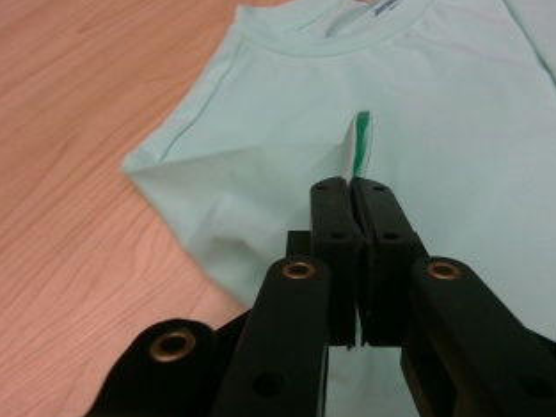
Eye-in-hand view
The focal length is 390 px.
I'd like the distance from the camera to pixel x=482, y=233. Around 148 mm
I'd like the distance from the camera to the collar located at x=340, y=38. Around 201 mm
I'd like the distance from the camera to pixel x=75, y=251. Around 175 mm
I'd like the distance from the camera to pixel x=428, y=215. Around 154 mm
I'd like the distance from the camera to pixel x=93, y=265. Around 171 mm
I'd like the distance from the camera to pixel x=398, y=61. Around 189 mm
